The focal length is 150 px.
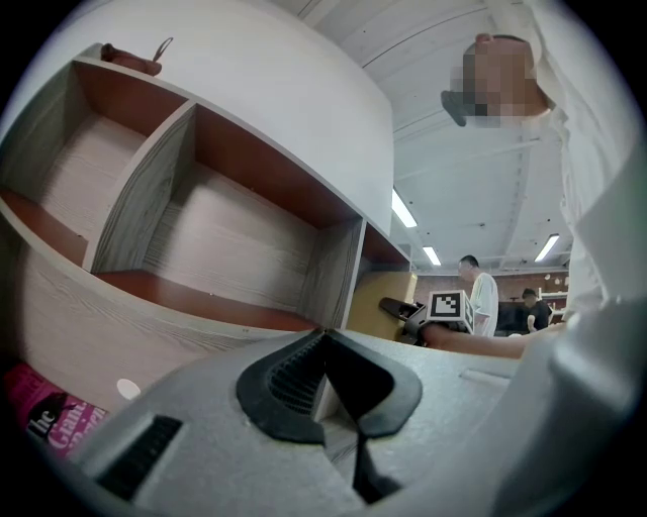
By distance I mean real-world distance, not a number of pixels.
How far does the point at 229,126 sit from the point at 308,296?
1.026ft

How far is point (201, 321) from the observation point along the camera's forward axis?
0.364 ft

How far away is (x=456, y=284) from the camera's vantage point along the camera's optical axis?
346.8 cm

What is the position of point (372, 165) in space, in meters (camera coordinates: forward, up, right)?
(0.581, 0.392, 0.206)

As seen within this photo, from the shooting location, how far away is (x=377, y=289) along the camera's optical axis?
1.319 ft

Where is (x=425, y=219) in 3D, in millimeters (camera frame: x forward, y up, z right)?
(2525, 690, 1893)

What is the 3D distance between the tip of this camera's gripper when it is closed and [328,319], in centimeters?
15.0

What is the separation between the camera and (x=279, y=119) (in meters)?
0.309

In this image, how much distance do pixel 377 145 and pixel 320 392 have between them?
928 millimetres

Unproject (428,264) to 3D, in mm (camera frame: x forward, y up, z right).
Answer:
(4009, -234, 3072)

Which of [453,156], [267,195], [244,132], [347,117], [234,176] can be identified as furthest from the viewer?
[453,156]

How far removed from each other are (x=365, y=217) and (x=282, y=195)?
0.161 m

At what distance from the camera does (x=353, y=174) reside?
1.593 feet

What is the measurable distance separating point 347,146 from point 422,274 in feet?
15.707

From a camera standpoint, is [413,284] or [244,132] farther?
[413,284]

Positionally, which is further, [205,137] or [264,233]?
[264,233]

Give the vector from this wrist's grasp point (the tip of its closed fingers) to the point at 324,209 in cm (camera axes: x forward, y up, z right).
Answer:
(17.4, 14.3, -0.9)

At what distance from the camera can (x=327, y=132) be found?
41.5 cm

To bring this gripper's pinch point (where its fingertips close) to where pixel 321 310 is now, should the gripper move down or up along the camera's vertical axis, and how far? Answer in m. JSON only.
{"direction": "down", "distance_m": 0.046}

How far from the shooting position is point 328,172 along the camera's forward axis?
0.409 m

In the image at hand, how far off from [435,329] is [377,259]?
0.286 m

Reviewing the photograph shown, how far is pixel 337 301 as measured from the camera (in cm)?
24.9

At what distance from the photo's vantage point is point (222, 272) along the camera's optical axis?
0.238 metres

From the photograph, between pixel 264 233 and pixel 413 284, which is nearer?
pixel 264 233

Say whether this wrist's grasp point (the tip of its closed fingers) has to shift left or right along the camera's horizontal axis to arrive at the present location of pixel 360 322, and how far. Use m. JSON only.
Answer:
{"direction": "right", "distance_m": 0.083}

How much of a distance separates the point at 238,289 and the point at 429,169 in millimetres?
2319

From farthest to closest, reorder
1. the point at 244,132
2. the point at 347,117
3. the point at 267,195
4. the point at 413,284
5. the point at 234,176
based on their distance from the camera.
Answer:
the point at 347,117 → the point at 413,284 → the point at 267,195 → the point at 234,176 → the point at 244,132
